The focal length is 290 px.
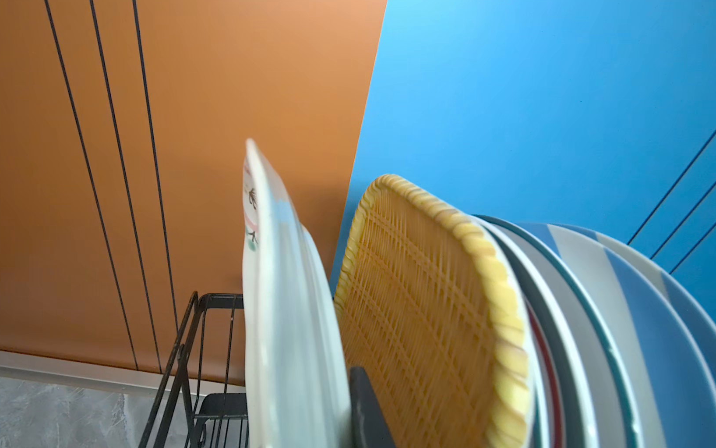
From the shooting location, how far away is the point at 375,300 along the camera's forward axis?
215mm

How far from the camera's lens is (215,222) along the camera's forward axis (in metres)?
0.327

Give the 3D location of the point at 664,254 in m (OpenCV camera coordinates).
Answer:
(0.347, 0.032, 0.378)

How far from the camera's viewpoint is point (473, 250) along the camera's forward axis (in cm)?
12.3

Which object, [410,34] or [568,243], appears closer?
[568,243]

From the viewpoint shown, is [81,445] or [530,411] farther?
[81,445]

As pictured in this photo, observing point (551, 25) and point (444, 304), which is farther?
point (551, 25)

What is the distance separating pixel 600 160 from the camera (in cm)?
31.6

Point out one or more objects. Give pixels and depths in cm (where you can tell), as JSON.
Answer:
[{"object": "yellow woven tray", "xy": [417, 324], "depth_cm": 16.4}, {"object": "white printed plate", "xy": [294, 324]}]

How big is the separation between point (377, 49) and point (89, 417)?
0.548 meters

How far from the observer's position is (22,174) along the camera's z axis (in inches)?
11.17

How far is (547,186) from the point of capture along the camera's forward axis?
0.326 m

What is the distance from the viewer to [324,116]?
277mm

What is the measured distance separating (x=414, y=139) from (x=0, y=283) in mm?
564

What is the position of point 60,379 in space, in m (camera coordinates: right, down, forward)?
(-0.432, 0.212, 0.389)

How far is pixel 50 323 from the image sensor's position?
39.3cm

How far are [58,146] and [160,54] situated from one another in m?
0.154

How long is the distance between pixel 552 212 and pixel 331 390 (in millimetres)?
344
